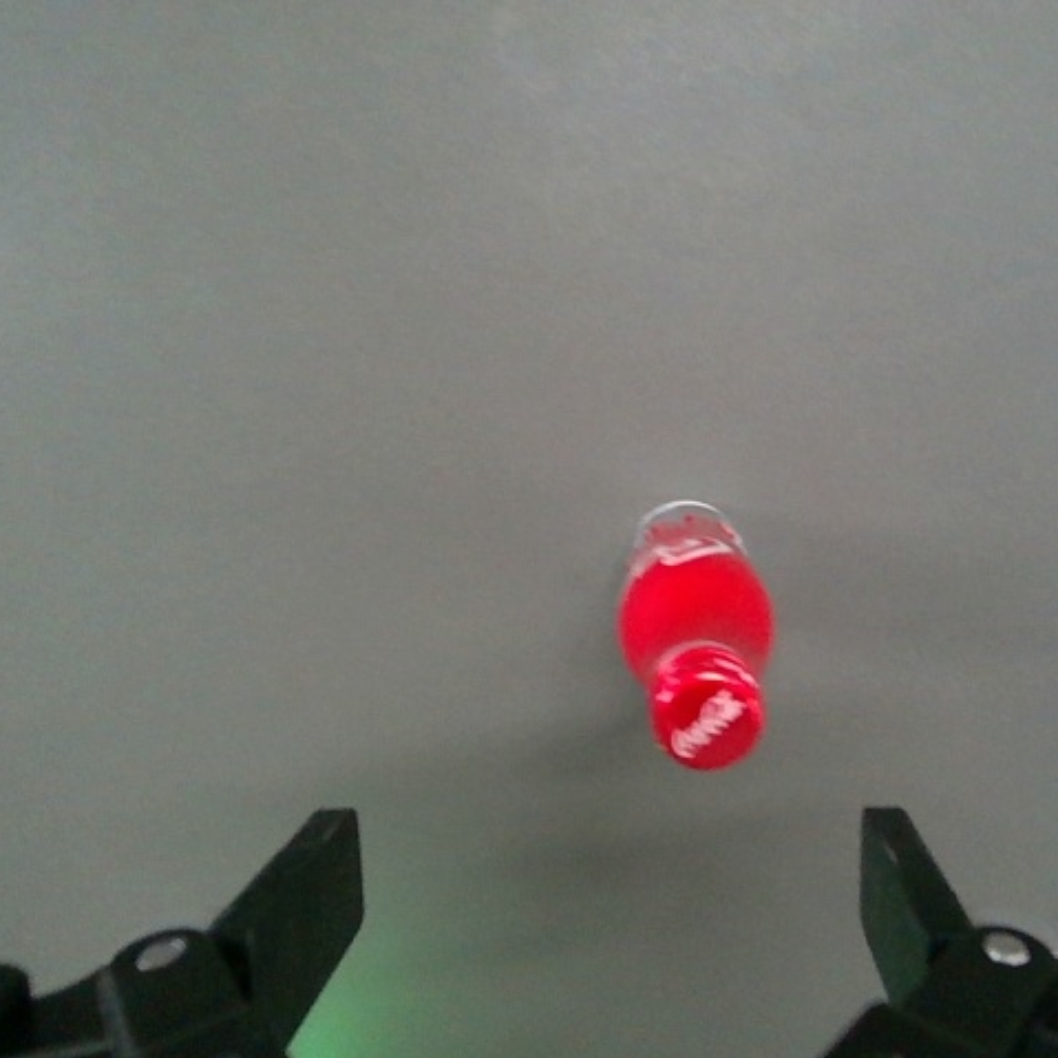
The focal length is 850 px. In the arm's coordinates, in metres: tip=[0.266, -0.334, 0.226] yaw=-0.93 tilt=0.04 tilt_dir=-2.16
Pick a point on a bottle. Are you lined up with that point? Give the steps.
Bottle: at (696, 612)
Spot straight below the gripper: (619, 650)
Error right in the picture ≈ 0.023 m
Error up in the picture ≈ 0.015 m
Picture right, in the arm's axes = (cos(yaw), sin(yaw)) = (cos(-0.93), sin(-0.93)) = (0.598, -0.802)
Picture up, in the arm's axes = (-sin(yaw), cos(yaw)) = (0.802, 0.598)
Move = error right × picture right + error up × picture up = 0.023 × (0.598, -0.802) + 0.015 × (0.802, 0.598) = (0.026, -0.009) m
New position = tip + move = (0.266, -0.334) + (0.026, -0.009) = (0.292, -0.343) m
Length of the move = √(0.026² + (-0.009)²) = 0.028 m
Lined up (within 0.02 m)? 0.028 ≥ 0.02, so no
